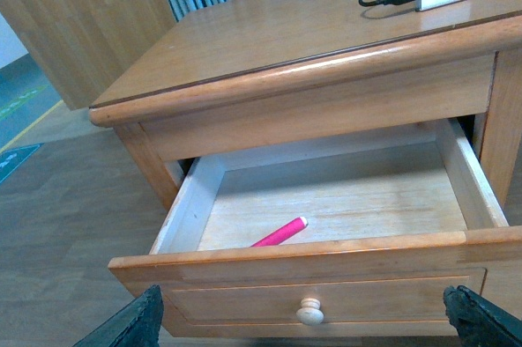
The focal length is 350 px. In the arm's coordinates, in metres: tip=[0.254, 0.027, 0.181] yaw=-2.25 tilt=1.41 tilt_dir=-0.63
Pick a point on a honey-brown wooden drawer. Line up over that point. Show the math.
Honey-brown wooden drawer: at (324, 300)
Where the gripper would land: below the picture
Offset right in the picture ≈ -0.014 m
Offset up in the picture ≈ 0.138 m
Picture right, in the arm's axes = (cos(yaw), sin(yaw)) = (cos(-2.25), sin(-2.25)) = (-0.628, -0.778)
Picture up, in the arm's axes = (-sin(yaw), cos(yaw)) = (0.778, -0.628)
Move = offset right × picture right + offset up × picture up = -0.014 × (-0.628, -0.778) + 0.138 × (0.778, -0.628) = (0.116, -0.076) m
New position = tip + move = (0.254, 0.027) + (0.116, -0.076) = (0.370, -0.049) m
Length of the move = √(0.116² + (-0.076)²) = 0.139 m
Lined up to begin with (within 0.02 m)? 0.139 ≥ 0.02, so no
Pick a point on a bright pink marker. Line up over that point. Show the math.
Bright pink marker: at (279, 231)
Where the gripper would land: below the picture
Offset right in the picture ≈ -0.061 m
Offset up in the picture ≈ 0.270 m
Picture right, in the arm's axes = (cos(yaw), sin(yaw)) = (cos(-2.25), sin(-2.25)) = (-0.628, -0.778)
Picture up, in the arm's axes = (-sin(yaw), cos(yaw)) = (0.778, -0.628)
Move = offset right × picture right + offset up × picture up = -0.061 × (-0.628, -0.778) + 0.270 × (0.778, -0.628) = (0.248, -0.122) m
New position = tip + move = (0.254, 0.027) + (0.248, -0.122) = (0.502, -0.095) m
Length of the move = √(0.248² + (-0.122)²) = 0.276 m
Lined up to begin with (within 0.02 m)? 0.276 ≥ 0.02, so no
